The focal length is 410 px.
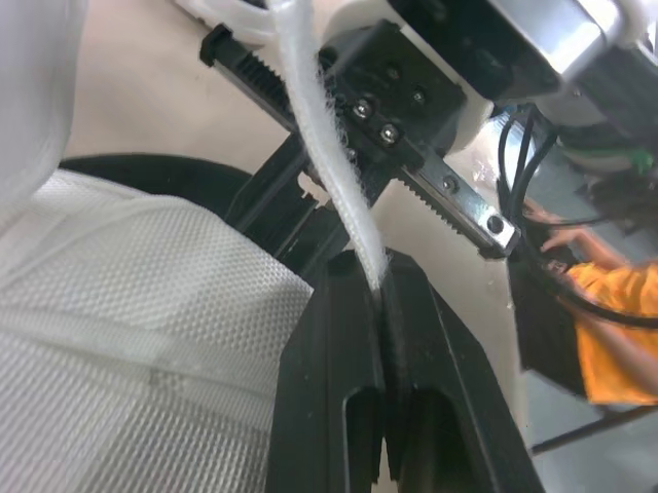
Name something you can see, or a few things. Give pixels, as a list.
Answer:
- strap [329,155]

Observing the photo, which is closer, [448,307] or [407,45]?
[448,307]

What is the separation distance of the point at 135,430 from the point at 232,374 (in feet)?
0.062

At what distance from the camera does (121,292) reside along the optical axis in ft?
0.260

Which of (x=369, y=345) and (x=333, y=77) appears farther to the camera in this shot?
(x=333, y=77)

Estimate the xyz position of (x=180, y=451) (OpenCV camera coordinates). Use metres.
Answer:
(-0.026, 0.036, 0.070)

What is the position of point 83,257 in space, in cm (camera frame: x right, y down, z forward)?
(-4.9, 0.3, 8.0)

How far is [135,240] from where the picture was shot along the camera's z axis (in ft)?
0.281

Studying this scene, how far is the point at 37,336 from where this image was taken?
7.1cm

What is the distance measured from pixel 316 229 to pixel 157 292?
46 mm

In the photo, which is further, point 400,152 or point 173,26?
point 173,26

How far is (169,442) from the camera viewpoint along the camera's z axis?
0.069m

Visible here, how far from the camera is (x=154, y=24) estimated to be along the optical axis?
0.199 meters

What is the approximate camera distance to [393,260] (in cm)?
8.6

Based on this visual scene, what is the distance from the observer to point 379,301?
72mm

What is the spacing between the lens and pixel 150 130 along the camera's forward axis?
15.9 centimetres

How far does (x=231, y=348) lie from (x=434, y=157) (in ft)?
0.239
